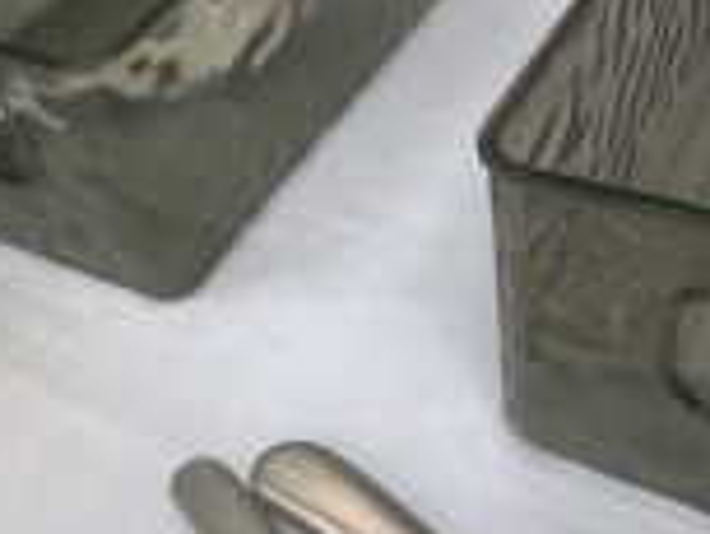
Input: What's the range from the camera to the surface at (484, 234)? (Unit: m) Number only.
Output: 0.265
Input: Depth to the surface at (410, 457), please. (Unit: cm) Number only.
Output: 22.0
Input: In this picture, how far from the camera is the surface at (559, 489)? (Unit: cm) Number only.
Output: 21.0
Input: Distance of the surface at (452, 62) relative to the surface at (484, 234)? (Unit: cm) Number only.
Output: 8.0
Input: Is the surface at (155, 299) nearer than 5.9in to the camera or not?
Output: No
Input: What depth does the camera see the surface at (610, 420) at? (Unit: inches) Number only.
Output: 7.7
